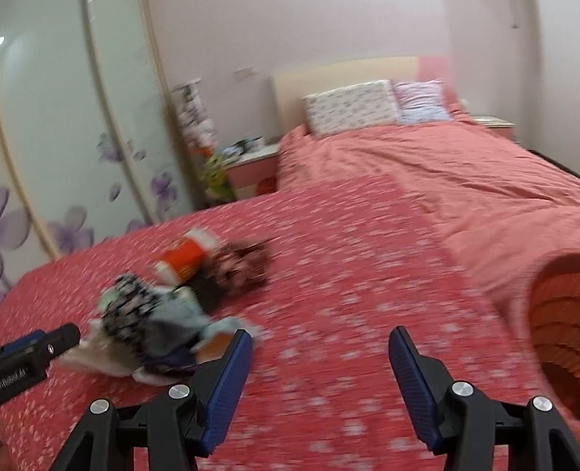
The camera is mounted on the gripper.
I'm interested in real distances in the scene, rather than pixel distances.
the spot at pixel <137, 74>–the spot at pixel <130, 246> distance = 1742 millimeters
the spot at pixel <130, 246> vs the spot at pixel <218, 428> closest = the spot at pixel <218, 428>
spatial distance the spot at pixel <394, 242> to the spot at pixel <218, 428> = 297 millimeters
